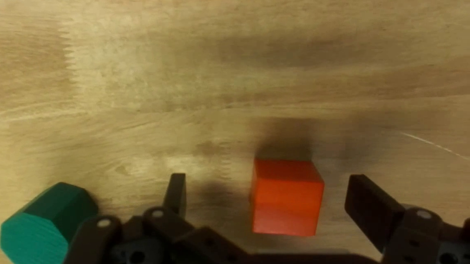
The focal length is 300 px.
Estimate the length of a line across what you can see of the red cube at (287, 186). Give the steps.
Physical span ≈ 4.0 cm
Edges: (284, 234), (289, 160)
Apparent span = √((289 − 284)² + (234 − 160)²) = 74 px
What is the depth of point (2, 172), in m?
0.19
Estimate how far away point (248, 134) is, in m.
0.17
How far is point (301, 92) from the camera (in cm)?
15.9
